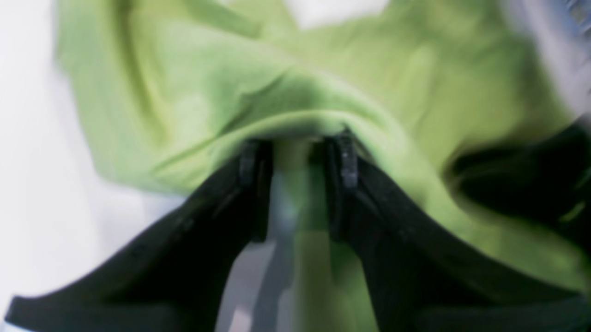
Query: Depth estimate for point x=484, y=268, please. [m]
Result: 0.053 m
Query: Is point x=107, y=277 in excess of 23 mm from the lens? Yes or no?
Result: yes
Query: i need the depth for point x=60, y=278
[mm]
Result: 118 mm
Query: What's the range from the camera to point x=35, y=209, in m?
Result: 0.118 m
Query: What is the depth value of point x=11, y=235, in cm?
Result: 11.6 cm
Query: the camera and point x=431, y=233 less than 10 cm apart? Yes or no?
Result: yes
